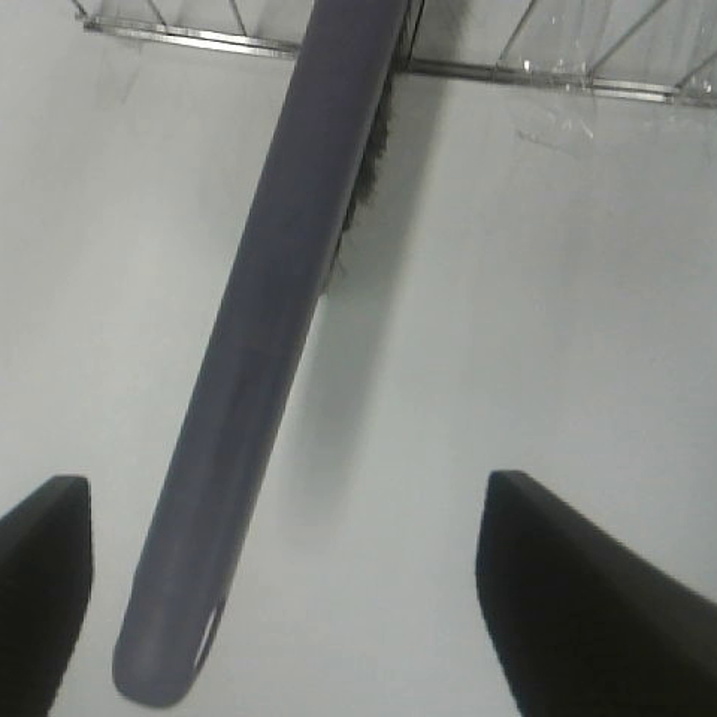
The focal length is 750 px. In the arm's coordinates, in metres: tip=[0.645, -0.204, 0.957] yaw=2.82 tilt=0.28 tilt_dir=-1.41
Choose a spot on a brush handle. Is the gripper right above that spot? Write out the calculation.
Brush handle: at (293, 224)
Spot straight below the gripper: (335, 343)
Error right in the image ≈ -0.009 m
Error up in the image ≈ 0.051 m
Image right, in the arm's axes = (cos(yaw), sin(yaw)) = (cos(2.82), sin(2.82)) = (-0.949, 0.316)
Image up, in the arm's axes = (-sin(yaw), cos(yaw)) = (-0.316, -0.949)
Move = error right × image right + error up × image up = -0.009 × (-0.949, 0.316) + 0.051 × (-0.316, -0.949) = (-0.008, -0.051) m
New position = tip + move = (0.645, -0.204) + (-0.008, -0.051) = (0.637, -0.255) m
Distance to move = √((-0.008)² + (-0.051)²) = 0.052 m
Lined up (within 0.02 m)? 0.052 ≥ 0.02, so no
